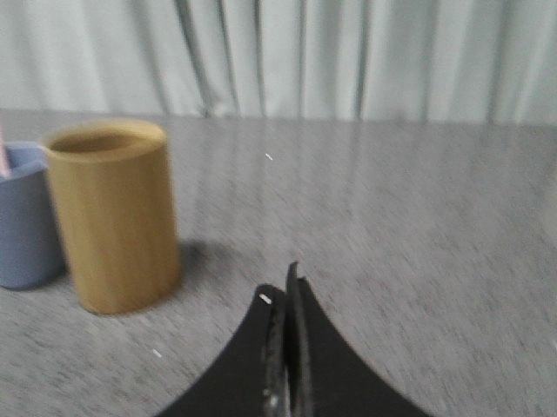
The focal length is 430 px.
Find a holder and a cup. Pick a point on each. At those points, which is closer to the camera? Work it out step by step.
Holder: pixel (111, 215), depth ≈ 28.2 cm
Cup: pixel (24, 216), depth ≈ 32.0 cm
Comparison: 28.2 < 32.0
Closer to the camera: holder
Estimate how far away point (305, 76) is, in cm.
75.7
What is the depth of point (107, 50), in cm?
78.9
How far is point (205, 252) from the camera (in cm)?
39.6
